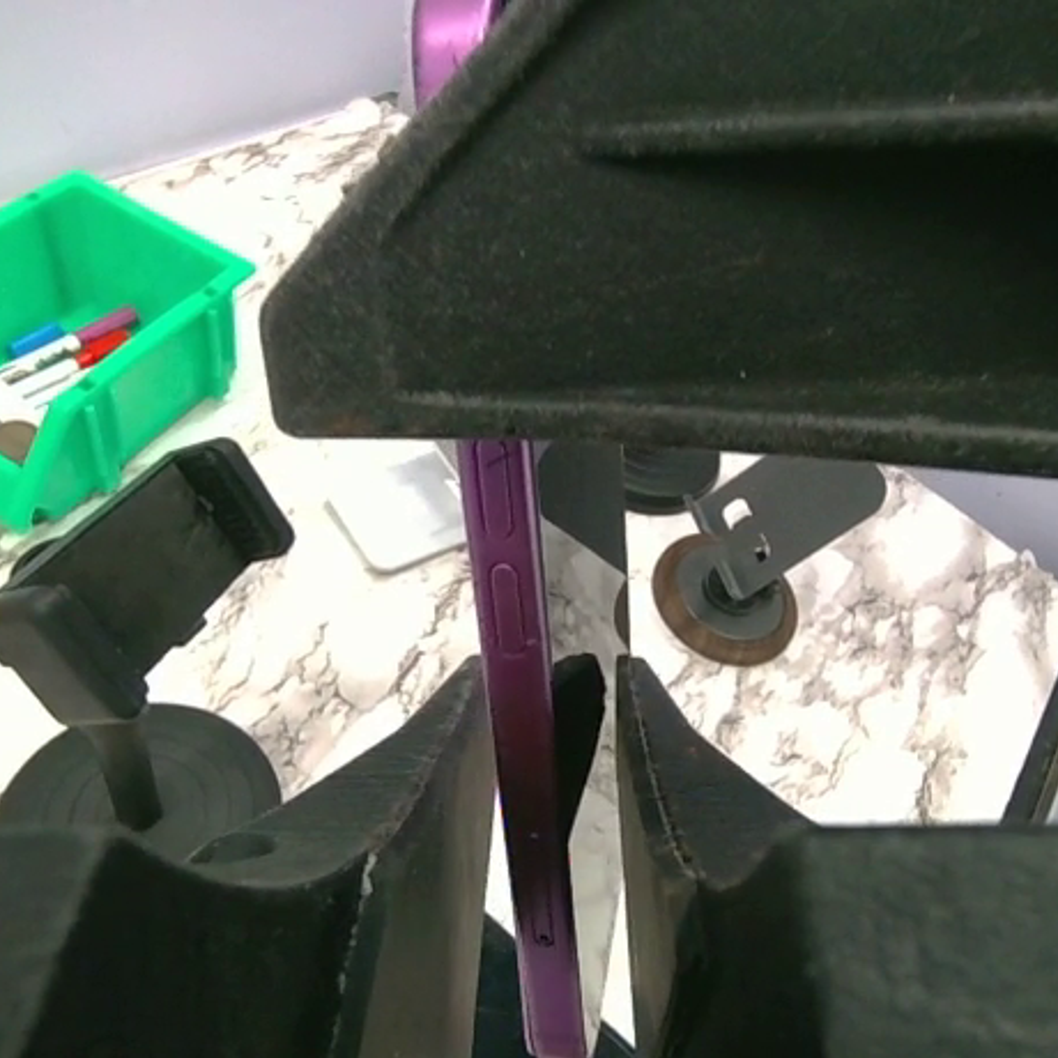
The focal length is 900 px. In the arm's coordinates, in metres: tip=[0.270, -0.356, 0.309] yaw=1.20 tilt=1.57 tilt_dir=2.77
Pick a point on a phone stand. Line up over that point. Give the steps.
Phone stand: pixel (81, 619)
Spot straight below the gripper: (557, 677)
Error right in the picture ≈ -0.091 m
Error up in the picture ≈ 0.032 m
Picture right, in the arm's axes = (cos(yaw), sin(yaw)) = (cos(1.20), sin(1.20)) = (0.362, 0.932)
Picture up, in the arm's axes = (-sin(yaw), cos(yaw)) = (-0.932, 0.362)
Move = error right × picture right + error up × picture up = -0.091 × (0.362, 0.932) + 0.032 × (-0.932, 0.362) = (-0.063, -0.073) m
Target = tip + move = (0.270, -0.356) + (-0.063, -0.073) = (0.207, -0.429) m
Distance to move = √((-0.063)² + (-0.073)²) = 0.096 m
Lined up already (within 0.02 m)? 0.096 ≥ 0.02, so no
